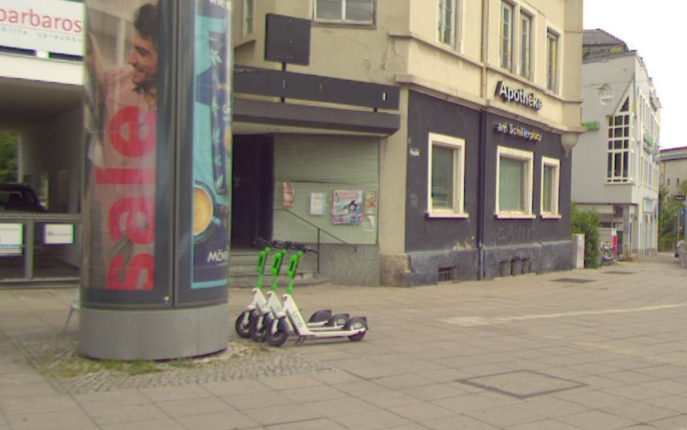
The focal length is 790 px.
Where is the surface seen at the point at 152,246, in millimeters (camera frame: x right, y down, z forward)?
(-1791, 296, 8102)

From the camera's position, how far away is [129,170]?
808 centimetres

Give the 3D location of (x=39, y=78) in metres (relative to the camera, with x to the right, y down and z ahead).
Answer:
(-4.52, -1.99, 13.11)

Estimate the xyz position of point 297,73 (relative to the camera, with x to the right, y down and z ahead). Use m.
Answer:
(-0.77, -2.48, 14.80)

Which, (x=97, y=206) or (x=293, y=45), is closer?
(x=97, y=206)

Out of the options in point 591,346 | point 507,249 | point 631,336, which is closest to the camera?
point 591,346

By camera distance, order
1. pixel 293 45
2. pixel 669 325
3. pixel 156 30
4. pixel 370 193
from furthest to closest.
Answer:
1. pixel 370 193
2. pixel 293 45
3. pixel 669 325
4. pixel 156 30

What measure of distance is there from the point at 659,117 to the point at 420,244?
4451 cm

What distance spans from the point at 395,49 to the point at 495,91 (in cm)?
438

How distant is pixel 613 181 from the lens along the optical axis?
3920 cm

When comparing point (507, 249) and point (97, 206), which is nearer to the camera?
point (97, 206)

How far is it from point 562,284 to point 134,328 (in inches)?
500

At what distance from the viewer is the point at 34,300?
12.4 metres

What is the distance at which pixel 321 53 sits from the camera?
16617 mm

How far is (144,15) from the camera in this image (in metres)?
8.01

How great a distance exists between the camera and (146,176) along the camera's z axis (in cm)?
807

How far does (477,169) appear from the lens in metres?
19.4

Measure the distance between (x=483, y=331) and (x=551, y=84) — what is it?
1592cm

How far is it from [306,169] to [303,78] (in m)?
2.19

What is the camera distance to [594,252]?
91.7 ft

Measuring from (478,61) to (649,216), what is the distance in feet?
113

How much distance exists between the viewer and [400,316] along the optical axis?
11826 mm

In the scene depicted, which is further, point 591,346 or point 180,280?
point 591,346
